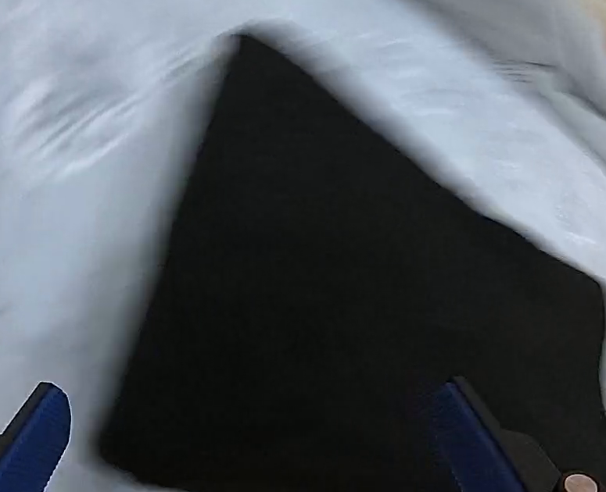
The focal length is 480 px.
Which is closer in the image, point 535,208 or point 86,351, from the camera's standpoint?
point 86,351

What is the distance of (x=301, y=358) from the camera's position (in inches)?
7.74

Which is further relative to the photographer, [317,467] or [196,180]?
[196,180]

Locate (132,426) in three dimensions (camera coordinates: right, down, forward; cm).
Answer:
(-5.6, 6.0, 14.7)

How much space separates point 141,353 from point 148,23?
212 mm

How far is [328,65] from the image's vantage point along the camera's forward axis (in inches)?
14.44

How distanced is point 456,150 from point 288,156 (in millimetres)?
219

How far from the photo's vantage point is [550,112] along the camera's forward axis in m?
0.843

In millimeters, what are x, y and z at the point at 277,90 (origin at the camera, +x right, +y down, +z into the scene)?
(-15, -97, 293)

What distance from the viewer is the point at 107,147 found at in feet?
0.664

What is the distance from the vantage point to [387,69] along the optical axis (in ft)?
1.429

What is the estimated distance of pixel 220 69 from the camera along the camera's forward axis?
28.0 centimetres

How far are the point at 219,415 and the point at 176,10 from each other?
0.862ft

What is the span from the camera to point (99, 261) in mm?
172

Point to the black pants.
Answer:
[351, 309]

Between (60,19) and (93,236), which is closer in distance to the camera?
(93,236)

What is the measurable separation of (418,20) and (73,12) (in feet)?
1.698

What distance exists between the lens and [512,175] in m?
0.484
